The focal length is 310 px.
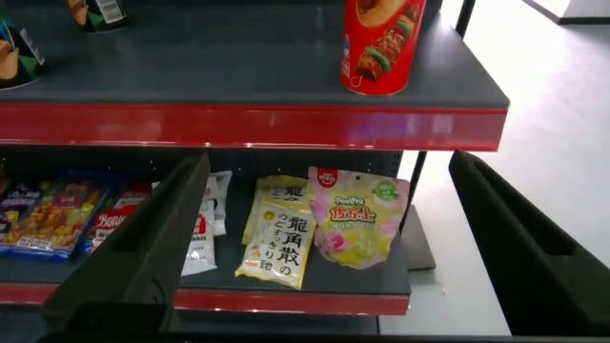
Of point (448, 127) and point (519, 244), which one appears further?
point (448, 127)

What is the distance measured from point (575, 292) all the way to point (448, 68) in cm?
30.1

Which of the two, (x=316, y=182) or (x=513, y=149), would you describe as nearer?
(x=316, y=182)

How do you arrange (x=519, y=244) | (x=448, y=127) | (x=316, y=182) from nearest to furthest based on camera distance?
(x=519, y=244), (x=448, y=127), (x=316, y=182)

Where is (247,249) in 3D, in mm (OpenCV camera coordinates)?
(-107, 159, 639)

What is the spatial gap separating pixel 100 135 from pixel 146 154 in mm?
521

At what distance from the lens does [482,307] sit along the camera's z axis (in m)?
1.11

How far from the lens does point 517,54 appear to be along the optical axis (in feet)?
7.77

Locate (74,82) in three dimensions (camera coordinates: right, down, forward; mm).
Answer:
(-229, -91, 318)

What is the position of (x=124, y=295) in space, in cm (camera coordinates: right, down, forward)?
(-3.7, 2.6, 6.6)

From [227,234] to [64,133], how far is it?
0.43m

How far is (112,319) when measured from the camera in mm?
61

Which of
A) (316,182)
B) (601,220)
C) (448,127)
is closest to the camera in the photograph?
(448,127)

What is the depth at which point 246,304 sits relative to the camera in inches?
24.37

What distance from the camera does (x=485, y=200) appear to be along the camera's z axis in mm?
101

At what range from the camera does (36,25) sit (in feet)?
1.53

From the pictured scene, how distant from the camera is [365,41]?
0.829 feet

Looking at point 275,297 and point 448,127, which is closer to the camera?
point 448,127

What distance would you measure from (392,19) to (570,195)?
5.811 ft

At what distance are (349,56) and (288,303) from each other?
500mm

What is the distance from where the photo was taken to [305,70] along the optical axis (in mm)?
325

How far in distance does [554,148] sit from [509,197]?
209.3cm

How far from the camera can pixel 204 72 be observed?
33.0 centimetres
